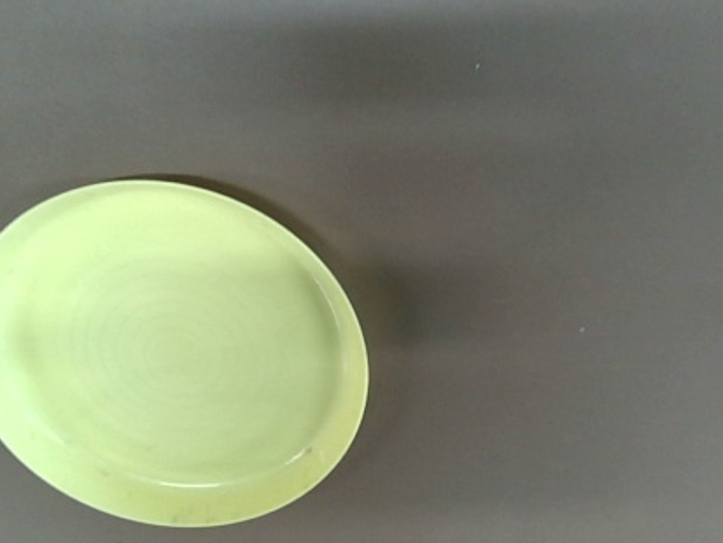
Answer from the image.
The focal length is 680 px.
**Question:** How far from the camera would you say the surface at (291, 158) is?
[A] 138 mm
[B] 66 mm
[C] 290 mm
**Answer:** C

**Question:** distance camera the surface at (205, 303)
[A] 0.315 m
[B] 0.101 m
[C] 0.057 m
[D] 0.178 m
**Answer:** A

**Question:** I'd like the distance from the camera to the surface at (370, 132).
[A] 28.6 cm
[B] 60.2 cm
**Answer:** A

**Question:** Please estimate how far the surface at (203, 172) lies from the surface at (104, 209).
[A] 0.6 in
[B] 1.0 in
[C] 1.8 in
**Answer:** C

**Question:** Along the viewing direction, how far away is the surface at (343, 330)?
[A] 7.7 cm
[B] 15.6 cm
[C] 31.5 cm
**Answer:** C

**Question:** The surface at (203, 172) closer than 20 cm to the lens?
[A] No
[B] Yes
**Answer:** A

